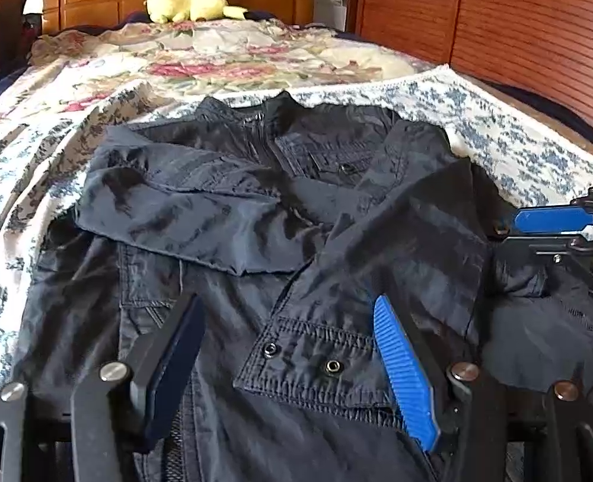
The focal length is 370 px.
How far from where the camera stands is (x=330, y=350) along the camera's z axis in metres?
0.203

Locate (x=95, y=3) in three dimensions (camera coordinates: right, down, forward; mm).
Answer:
(-981, -1125, 1284)

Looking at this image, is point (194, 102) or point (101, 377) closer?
point (101, 377)

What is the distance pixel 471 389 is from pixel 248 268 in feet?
0.764

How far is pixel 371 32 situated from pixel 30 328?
67.91 inches

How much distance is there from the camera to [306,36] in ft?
4.592

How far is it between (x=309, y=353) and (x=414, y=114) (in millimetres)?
598

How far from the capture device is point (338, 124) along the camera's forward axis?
0.555 m

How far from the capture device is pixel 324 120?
0.562m

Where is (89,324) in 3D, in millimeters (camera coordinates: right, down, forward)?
(-145, 62, 224)

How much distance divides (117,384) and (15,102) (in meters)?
0.974

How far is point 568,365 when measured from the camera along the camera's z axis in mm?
194

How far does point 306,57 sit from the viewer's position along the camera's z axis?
3.514ft

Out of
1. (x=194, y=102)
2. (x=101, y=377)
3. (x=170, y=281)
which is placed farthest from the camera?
(x=194, y=102)

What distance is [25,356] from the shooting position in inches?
6.98

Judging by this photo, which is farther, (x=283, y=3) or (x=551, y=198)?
(x=283, y=3)

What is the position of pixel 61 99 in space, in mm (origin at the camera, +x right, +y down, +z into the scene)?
(-547, -315, 668)

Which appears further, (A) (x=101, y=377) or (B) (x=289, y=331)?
(B) (x=289, y=331)

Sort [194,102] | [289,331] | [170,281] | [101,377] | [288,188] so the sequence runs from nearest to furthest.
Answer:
1. [101,377]
2. [289,331]
3. [170,281]
4. [288,188]
5. [194,102]

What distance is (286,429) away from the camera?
0.167 meters

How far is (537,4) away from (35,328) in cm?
121.7

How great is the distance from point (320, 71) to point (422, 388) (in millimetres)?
974

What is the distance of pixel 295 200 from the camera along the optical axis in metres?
0.376
